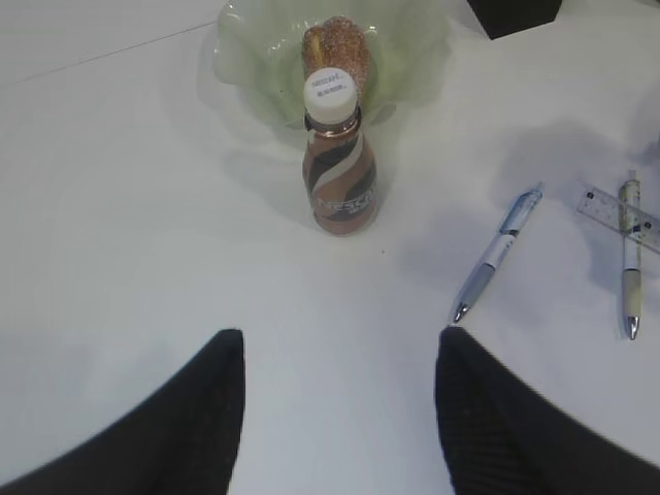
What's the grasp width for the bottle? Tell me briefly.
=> Somewhere near 4.8 centimetres.
